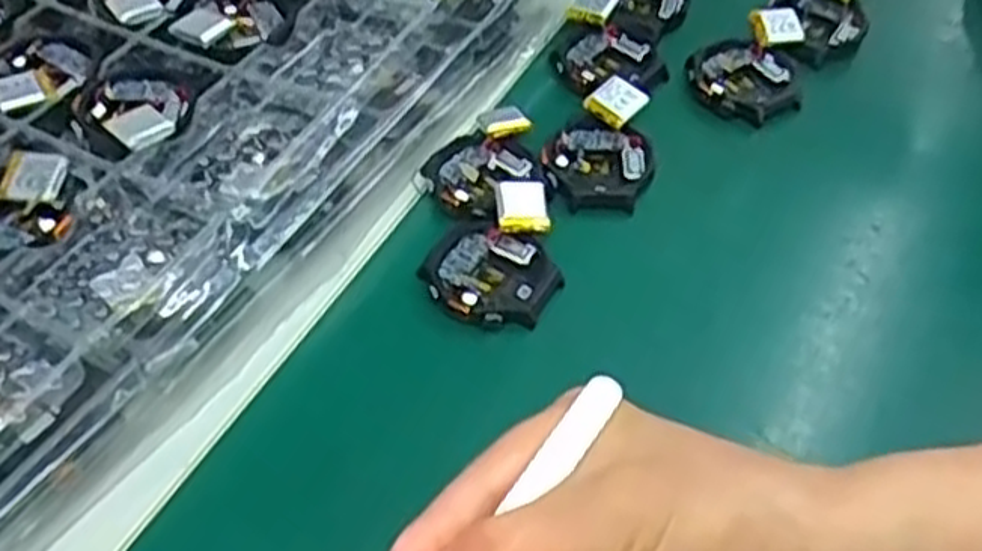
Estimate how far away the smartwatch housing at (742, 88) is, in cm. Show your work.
Edge pixels: (684, 65), (801, 98)
True size ≈ 5.8 cm
Apparent size = √((801 − 684)² + (98 − 65)²) = 122 px
Focal length ≈ 1010 px
Distance = focal length × true size / apparent size = 1010 × 5.8 / 122 = 48.0 cm
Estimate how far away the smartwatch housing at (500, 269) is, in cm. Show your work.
Edge pixels: (434, 246), (538, 320)
True size ≈ 5.2 cm
Apparent size = √((538 − 434)² + (320 − 246)²) = 128 px
Distance = focal length × true size / apparent size = 1010 × 5.2 / 128 = 41.0 cm
